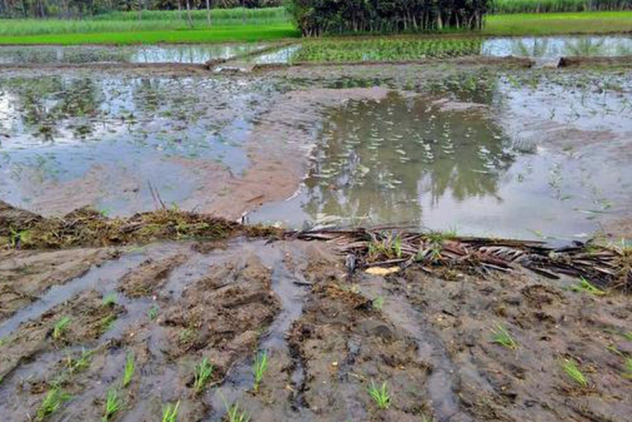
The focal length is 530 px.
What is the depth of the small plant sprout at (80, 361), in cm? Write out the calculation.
Edge pixels: (68, 369), (92, 352)
True size ≈ 18.5 cm
Size in pixels = √((92 - 68)² + (369 - 352)²) = 29 px
Depth = focal length · true size / size in pixels = 530 · 18.5 / 29 = 338.1 cm
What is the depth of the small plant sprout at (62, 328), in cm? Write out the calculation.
Edge pixels: (67, 316), (54, 340)
True size ≈ 18.2 cm
Size in pixels = √((67 - 54)² + (340 - 316)²) = 27 px
Depth = focal length · true size / size in pixels = 530 · 18.2 / 27 = 357.3 cm
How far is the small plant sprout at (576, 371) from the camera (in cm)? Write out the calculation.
Edge pixels: (563, 360), (586, 387)
True size ≈ 20.1 cm
Size in pixels = √((586 - 563)² + (387 - 360)²) = 35 px
Depth = focal length · true size / size in pixels = 530 · 20.1 / 35 = 304.4 cm
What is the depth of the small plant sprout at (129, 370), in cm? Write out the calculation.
Edge pixels: (131, 353), (126, 387)
True size ≈ 20.3 cm
Size in pixels = √((131 - 126)² + (387 - 353)²) = 34 px
Depth = focal length · true size / size in pixels = 530 · 20.3 / 34 = 316.4 cm
